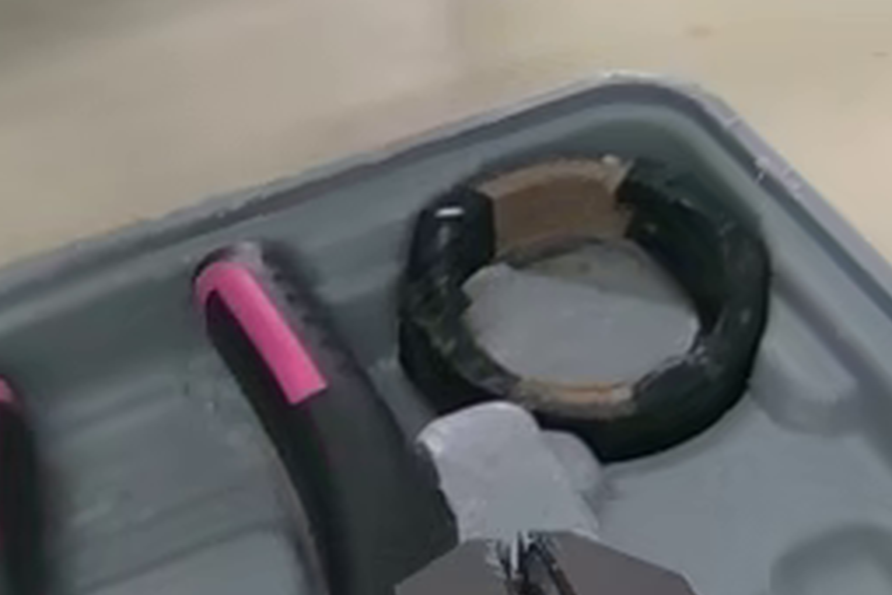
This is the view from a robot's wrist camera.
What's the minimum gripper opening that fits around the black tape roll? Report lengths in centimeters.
roughly 4.3 centimeters
